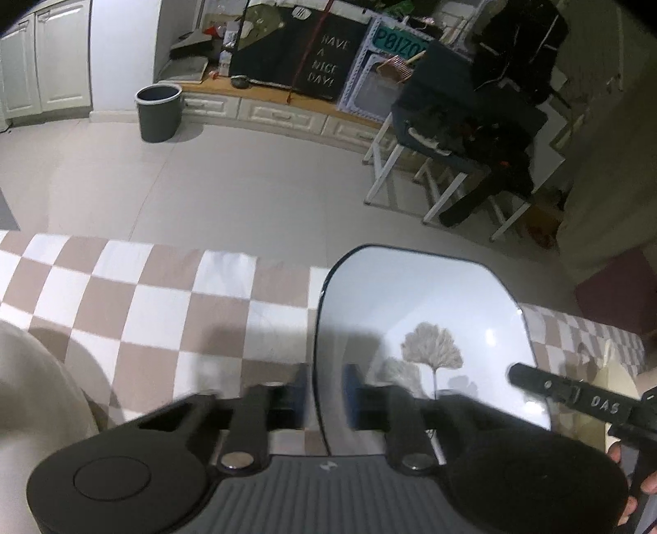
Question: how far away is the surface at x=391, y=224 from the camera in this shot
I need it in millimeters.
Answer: approx. 1497 mm

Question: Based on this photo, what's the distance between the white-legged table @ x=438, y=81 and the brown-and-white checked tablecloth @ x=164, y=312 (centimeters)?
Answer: approx. 158.9 cm

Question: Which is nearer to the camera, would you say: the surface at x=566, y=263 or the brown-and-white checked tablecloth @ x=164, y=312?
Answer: the brown-and-white checked tablecloth @ x=164, y=312

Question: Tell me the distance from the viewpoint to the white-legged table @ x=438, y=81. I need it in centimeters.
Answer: approx. 114.8 cm

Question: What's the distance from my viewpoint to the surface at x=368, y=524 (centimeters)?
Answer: approx. 4.1 cm

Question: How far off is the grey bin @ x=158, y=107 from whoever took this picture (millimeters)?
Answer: approx. 1098 mm

